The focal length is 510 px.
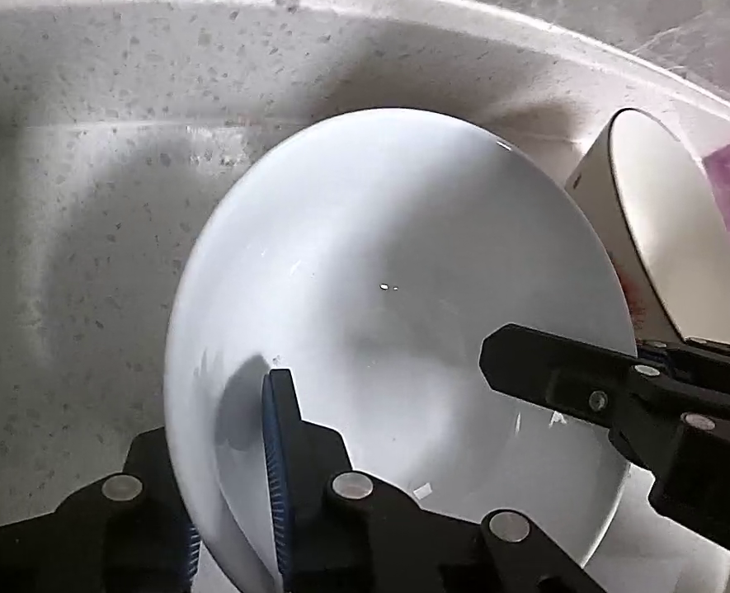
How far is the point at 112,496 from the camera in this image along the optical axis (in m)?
0.067

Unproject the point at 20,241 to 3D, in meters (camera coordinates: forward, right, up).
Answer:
(0.156, -0.126, 0.019)

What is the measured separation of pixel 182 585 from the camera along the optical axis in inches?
2.38

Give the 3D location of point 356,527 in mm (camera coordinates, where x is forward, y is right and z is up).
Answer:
(68, 0, -33)

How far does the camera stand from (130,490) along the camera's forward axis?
6.9 centimetres

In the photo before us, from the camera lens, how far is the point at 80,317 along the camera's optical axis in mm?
161

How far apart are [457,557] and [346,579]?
16mm

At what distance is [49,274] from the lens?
0.159 meters

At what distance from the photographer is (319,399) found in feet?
0.433

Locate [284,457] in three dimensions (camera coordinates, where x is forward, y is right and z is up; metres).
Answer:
(0.083, -0.013, -0.027)

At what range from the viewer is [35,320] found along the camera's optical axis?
0.152 meters

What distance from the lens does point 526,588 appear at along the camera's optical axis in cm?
5.7

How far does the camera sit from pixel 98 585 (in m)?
0.049

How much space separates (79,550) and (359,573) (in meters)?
0.037
